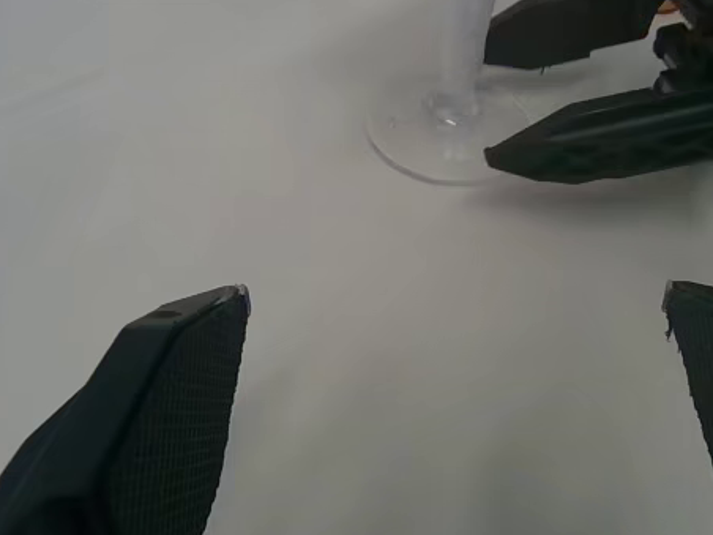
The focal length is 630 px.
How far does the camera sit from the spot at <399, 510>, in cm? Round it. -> 14 cm
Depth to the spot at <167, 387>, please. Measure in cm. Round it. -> 7 cm
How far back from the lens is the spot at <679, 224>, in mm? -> 208 mm
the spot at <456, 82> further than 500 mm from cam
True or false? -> false
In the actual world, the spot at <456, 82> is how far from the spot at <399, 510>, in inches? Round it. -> 6 in
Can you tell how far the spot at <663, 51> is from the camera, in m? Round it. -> 0.21 m
